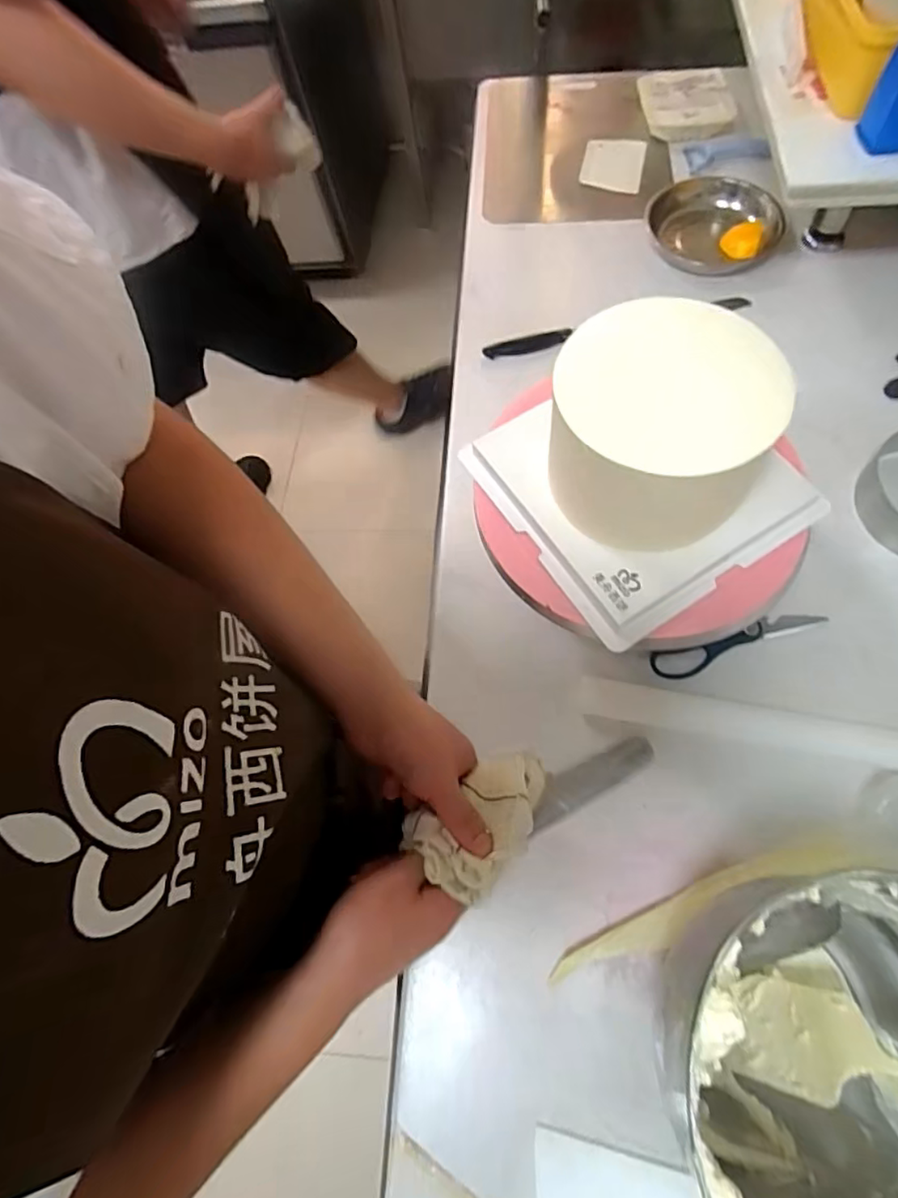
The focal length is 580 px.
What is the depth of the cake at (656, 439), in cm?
45.6
